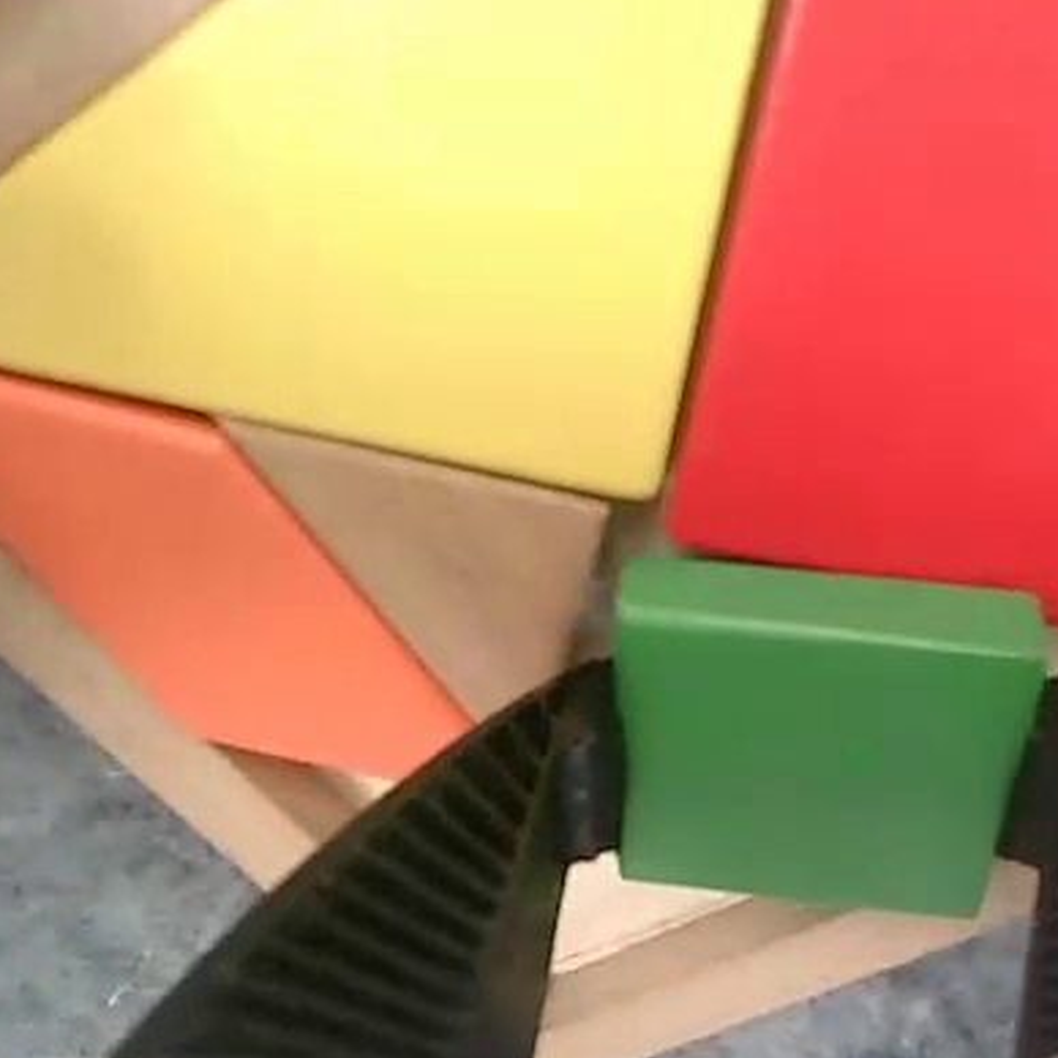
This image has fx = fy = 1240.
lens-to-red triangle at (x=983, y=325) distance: 9.9 cm
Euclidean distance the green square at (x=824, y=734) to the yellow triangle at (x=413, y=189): 5.7 cm
